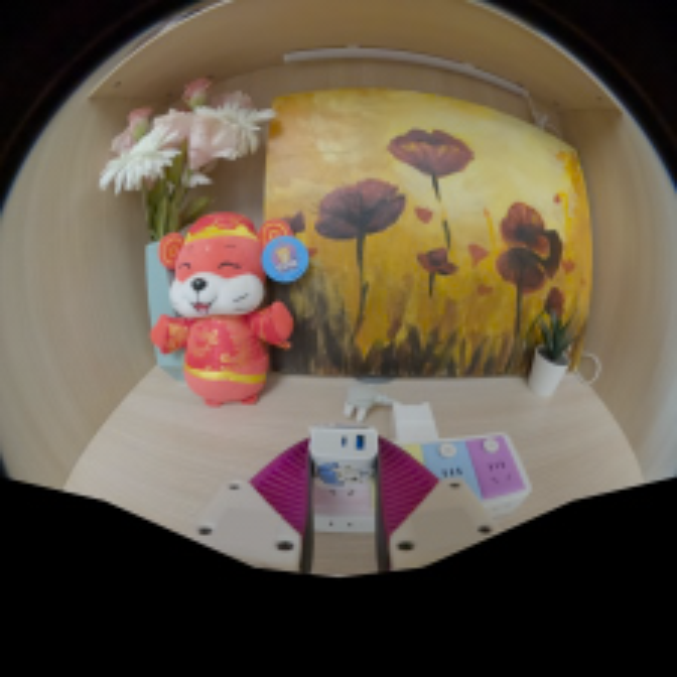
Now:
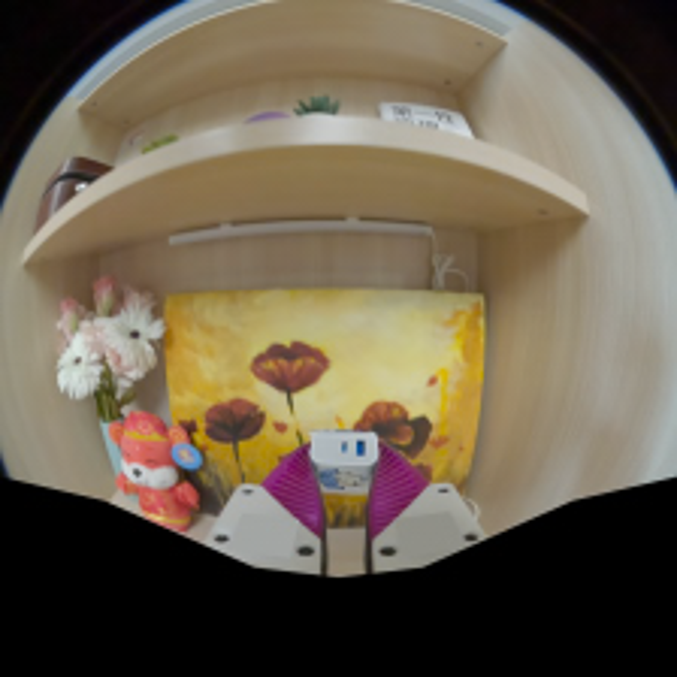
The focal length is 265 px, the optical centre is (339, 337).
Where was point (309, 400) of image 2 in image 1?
[456, 187]
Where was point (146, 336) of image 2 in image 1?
[250, 119]
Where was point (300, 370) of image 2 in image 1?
[445, 155]
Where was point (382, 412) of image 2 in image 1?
[523, 215]
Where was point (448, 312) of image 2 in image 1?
[556, 149]
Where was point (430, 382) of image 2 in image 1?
[556, 199]
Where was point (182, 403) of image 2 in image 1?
[286, 195]
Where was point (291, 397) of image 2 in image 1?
[437, 181]
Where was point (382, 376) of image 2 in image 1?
[520, 179]
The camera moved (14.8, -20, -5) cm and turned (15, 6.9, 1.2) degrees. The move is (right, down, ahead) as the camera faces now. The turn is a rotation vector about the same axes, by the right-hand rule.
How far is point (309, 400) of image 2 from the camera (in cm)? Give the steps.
Same point in image 1: (456, 187)
Lens distortion: too large to triangulate
Depth by eye ≈ 36.6 cm
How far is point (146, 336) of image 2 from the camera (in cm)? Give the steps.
Same point in image 1: (250, 119)
Lens distortion: too large to triangulate
Depth by eye ≈ 32.8 cm
